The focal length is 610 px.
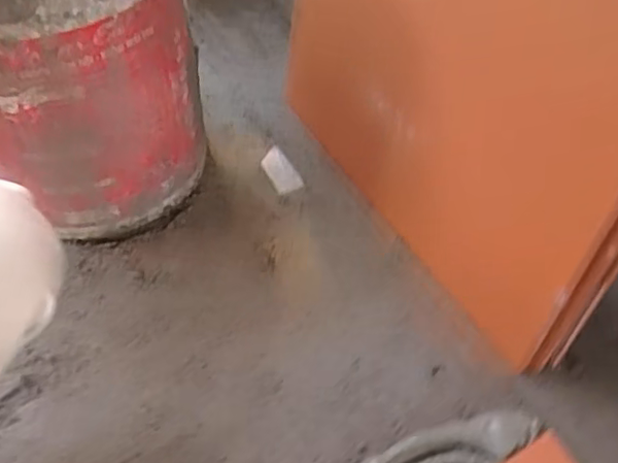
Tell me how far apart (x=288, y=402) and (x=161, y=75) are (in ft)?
1.116

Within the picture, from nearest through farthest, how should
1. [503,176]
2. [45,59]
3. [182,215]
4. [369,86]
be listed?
[45,59], [182,215], [369,86], [503,176]

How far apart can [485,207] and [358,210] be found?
60.1 centimetres

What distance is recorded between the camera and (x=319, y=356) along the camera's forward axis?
61.5cm

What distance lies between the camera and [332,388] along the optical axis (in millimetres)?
591

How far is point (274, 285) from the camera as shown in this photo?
675 millimetres

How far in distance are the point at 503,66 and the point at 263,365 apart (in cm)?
63.8

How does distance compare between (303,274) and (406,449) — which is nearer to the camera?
(406,449)

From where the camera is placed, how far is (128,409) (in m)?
0.587

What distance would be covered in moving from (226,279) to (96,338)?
13.9 cm

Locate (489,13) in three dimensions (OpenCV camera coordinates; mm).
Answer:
(257, -309, 838)

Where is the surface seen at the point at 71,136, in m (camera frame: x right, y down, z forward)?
(-0.227, -0.091, 0.601)

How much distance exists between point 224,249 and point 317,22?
1.276 feet

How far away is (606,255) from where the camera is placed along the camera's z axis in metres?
0.467

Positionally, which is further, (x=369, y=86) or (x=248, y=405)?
(x=369, y=86)

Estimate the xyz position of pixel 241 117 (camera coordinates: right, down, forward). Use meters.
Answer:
(-0.094, -0.161, 0.860)

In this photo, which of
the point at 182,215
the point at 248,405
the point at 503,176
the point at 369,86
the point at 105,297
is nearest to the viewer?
the point at 248,405

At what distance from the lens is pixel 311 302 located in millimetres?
658

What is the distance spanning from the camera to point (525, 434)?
53.4 cm

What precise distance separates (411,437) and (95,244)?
1.346 ft

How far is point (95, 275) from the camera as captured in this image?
2.270ft

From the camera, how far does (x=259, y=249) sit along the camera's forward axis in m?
0.706
